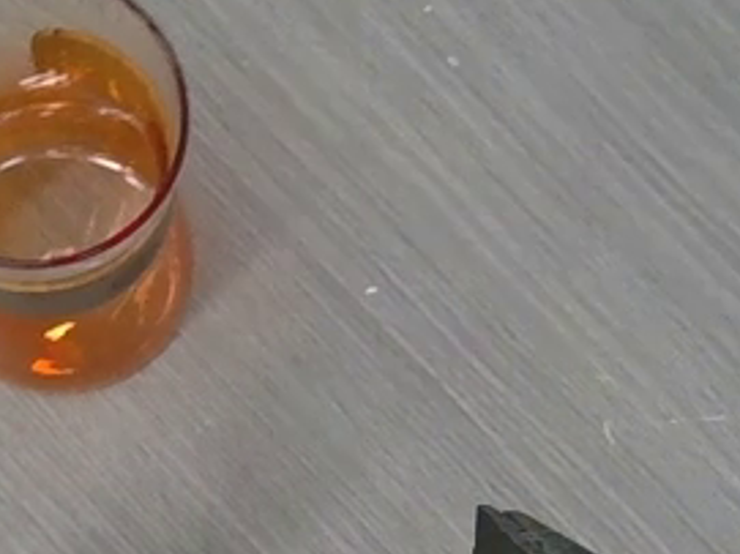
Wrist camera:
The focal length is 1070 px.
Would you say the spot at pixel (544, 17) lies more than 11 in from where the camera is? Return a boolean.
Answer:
true
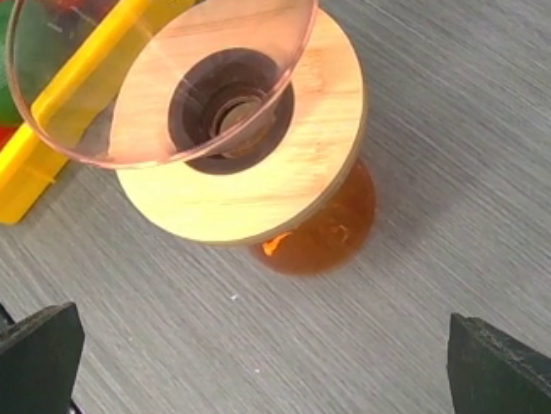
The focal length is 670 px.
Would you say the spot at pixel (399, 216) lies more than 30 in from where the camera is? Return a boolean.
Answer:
false
